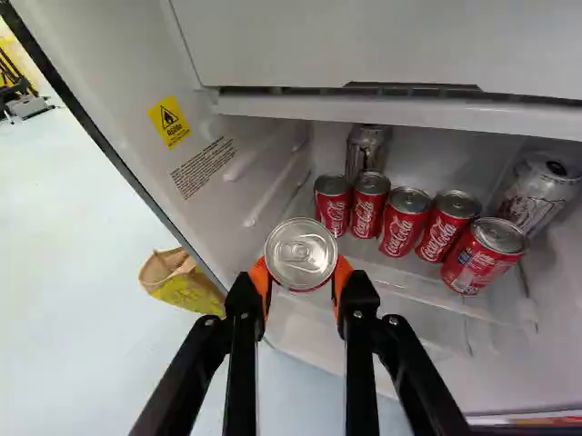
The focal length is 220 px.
Q: What depth would a depth sensor at the camera report for the small red metal can located at (x=332, y=212)? Round it. Reply in plain English.
A: The distance between the lens and the small red metal can located at (x=332, y=212) is 13 in.
Q: What depth would a depth sensor at the camera report for the wider red metal can located at (x=477, y=262)? Round it. Reply in plain English.
A: The distance between the lens and the wider red metal can located at (x=477, y=262) is 10 in.
Q: What depth would a depth sensor at the camera report for the spot at pixel (x=294, y=143)? Round it. Reply in plain English.
A: The distance between the lens and the spot at pixel (x=294, y=143) is 16 in.
Q: What depth would a depth sensor at the camera report for the silver metal can located at (x=366, y=150)? Round it. Reply in plain English.
A: The distance between the lens and the silver metal can located at (x=366, y=150) is 13 in.
